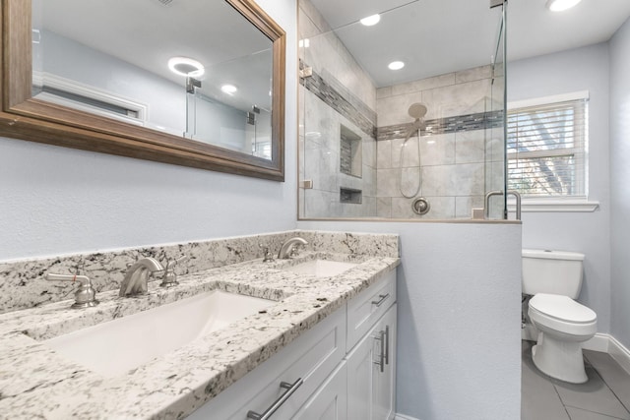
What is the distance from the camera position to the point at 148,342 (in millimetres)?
711

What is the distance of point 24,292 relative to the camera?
63 cm

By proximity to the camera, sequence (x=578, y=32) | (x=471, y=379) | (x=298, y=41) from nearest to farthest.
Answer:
(x=471, y=379) < (x=298, y=41) < (x=578, y=32)

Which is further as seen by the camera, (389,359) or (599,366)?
(599,366)

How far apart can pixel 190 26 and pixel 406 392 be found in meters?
1.83

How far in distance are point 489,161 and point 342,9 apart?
4.56 feet

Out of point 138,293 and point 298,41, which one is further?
point 298,41

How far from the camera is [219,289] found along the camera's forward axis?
0.92 m

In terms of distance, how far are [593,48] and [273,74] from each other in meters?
2.59

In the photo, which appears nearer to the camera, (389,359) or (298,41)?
(389,359)

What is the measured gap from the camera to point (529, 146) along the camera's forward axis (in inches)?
94.7

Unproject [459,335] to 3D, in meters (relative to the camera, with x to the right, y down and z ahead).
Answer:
(0.66, 0.57, 1.28)

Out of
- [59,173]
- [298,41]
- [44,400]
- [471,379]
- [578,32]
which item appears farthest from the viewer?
[578,32]

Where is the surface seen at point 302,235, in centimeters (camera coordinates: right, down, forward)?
(-7, 15, 160)

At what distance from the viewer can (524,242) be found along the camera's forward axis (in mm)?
2365

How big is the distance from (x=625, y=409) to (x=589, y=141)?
1.82 meters

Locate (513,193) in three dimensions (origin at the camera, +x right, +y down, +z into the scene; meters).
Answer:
(0.93, -0.08, 1.32)

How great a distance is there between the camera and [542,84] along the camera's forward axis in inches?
92.8

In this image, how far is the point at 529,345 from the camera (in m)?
2.24

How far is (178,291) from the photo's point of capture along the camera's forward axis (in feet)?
2.67

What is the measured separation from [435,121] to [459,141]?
266 mm

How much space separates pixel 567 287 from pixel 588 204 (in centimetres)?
67

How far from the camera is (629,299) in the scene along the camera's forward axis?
189 cm
